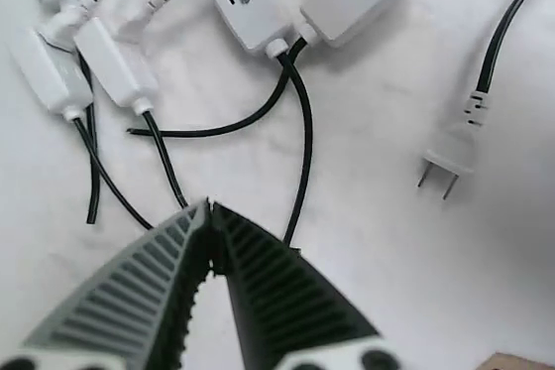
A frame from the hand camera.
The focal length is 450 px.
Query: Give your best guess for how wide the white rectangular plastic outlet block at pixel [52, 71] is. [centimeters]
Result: 3.0
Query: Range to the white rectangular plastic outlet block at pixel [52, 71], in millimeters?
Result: 249
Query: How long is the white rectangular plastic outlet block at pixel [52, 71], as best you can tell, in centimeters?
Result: 5.7
